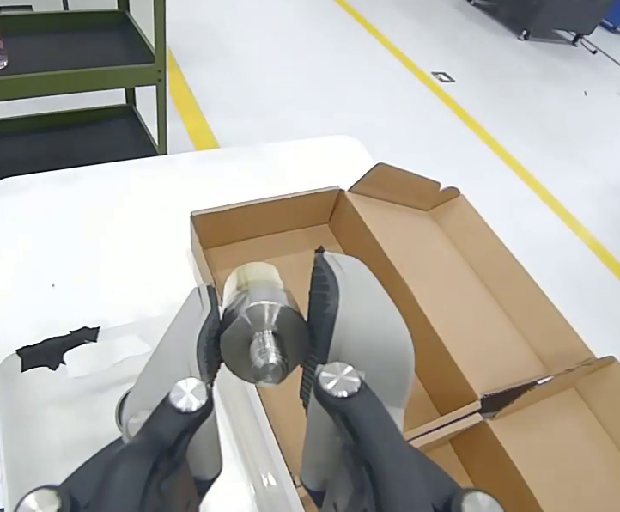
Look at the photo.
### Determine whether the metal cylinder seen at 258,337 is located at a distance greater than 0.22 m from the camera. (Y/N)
N

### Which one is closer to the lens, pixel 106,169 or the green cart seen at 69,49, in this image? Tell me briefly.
Pixel 106,169 is in front.

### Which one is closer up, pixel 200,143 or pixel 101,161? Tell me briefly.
Pixel 101,161 is closest.

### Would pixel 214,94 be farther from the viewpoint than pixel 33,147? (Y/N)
Y

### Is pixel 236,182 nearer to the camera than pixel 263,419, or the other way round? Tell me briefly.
Pixel 263,419, I think.

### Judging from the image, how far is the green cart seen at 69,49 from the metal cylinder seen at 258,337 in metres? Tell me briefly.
Roughly 1.261 m.

